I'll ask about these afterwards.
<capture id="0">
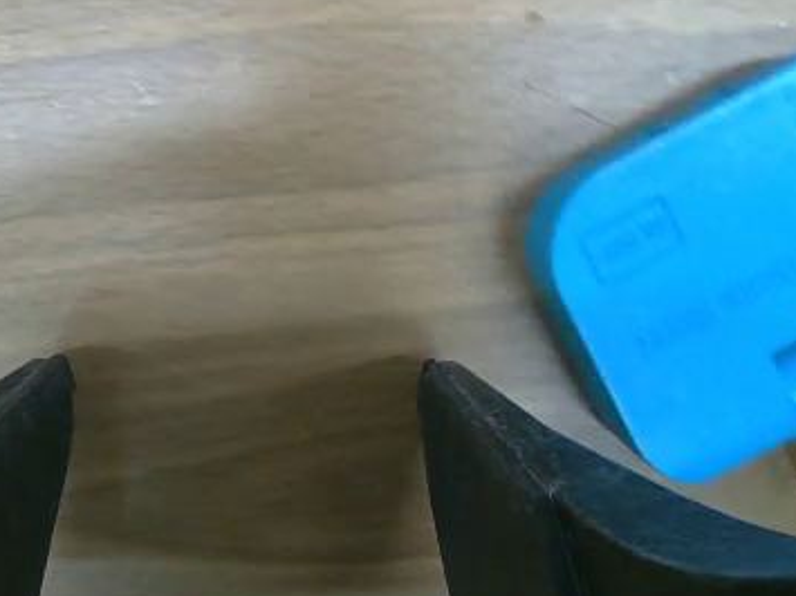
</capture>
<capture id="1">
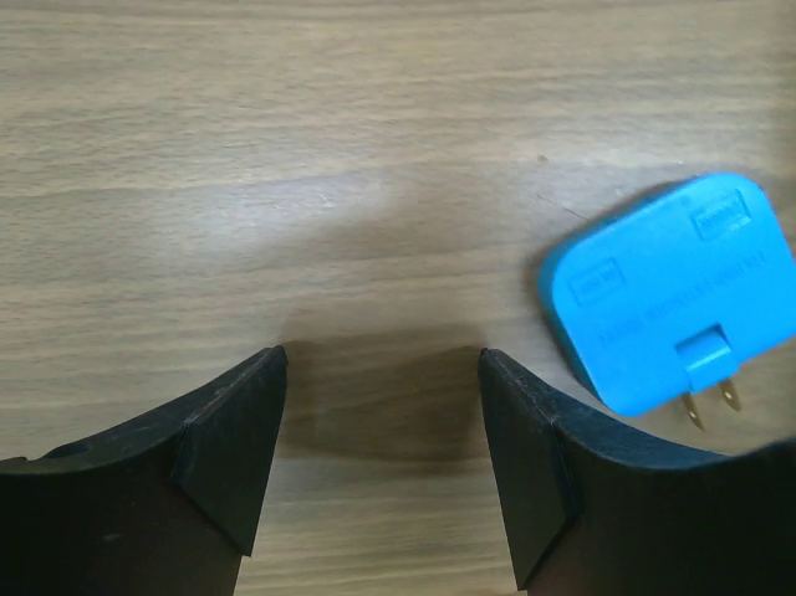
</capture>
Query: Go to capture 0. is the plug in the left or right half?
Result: right
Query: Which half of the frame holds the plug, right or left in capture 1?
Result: right
